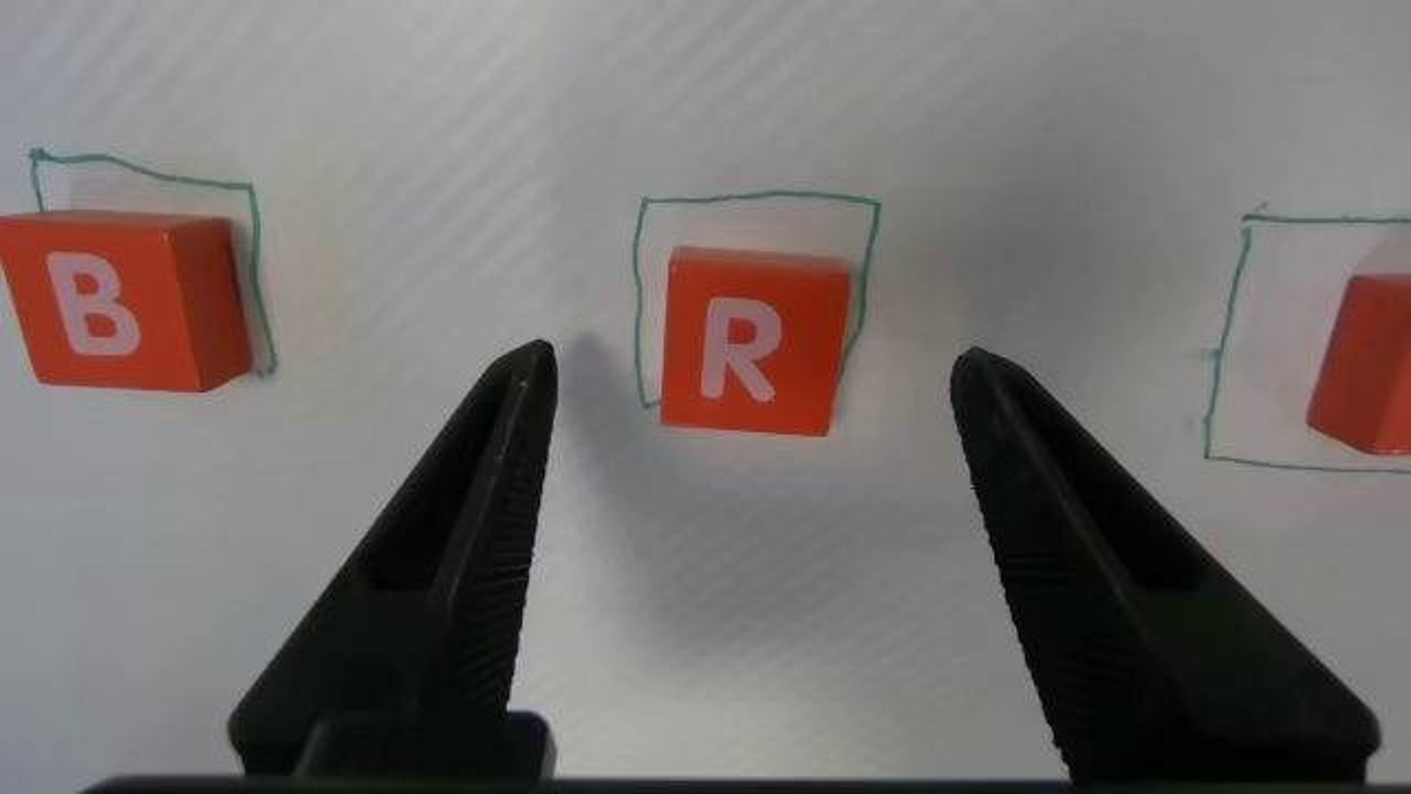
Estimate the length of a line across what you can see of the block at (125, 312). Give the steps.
Physical size ≈ 3.0 cm
Edge pixels: (125, 212), (125, 387)
Size in pixels = 387 - 212 = 175 px
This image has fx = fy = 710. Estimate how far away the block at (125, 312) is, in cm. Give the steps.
Depth = focal length · physical size / size in pixels = 710 · 3.0 / 175 = 12.2 cm
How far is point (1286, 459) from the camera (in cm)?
13.8
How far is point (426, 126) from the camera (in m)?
0.12
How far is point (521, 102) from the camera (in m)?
0.12
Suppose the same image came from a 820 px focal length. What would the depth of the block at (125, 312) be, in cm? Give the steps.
Depth = focal length · physical size / size in pixels = 820 · 3.0 / 175 = 14.1 cm
